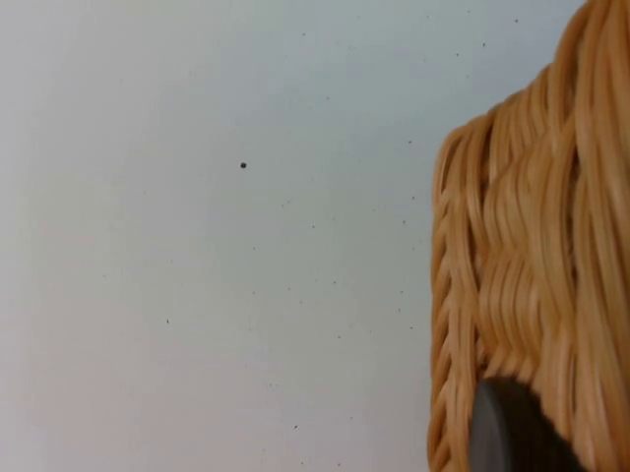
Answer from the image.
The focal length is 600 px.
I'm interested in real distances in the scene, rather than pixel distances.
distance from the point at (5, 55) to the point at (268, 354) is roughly 151mm
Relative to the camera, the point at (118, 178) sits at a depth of 235mm.
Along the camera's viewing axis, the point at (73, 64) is 235mm out.
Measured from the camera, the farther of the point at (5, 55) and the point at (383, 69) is the point at (383, 69).
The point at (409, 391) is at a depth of 265mm.
